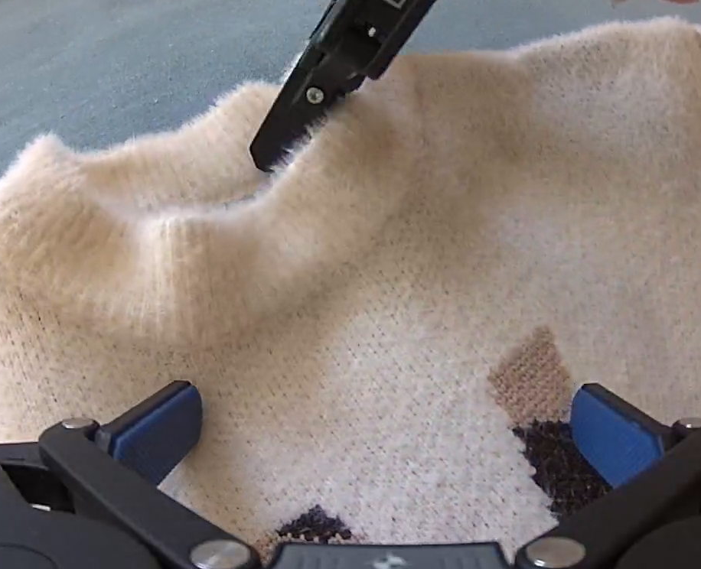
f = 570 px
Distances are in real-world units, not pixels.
**Measure the straight-line distance from pixel (546, 508) to pixel (183, 9).**
Approx. 29.3 centimetres

**Need depth of pixel (546, 508) from the camera.**
Approx. 13.6 centimetres

**Give me the depth of pixel (62, 239).**
Approx. 16.8 centimetres

**I'd like the distance from the camera to pixel (183, 9).**
Approx. 28.0 centimetres

**Along the viewing direction, how far away is pixel (230, 43)?**
Approx. 25.8 centimetres

**Estimate depth: pixel (265, 60).**
Approx. 25.0 centimetres

**camera to pixel (409, 220) distance pls**
Approx. 18.6 centimetres

**Say the depth of pixel (533, 120).**
Approx. 22.0 centimetres

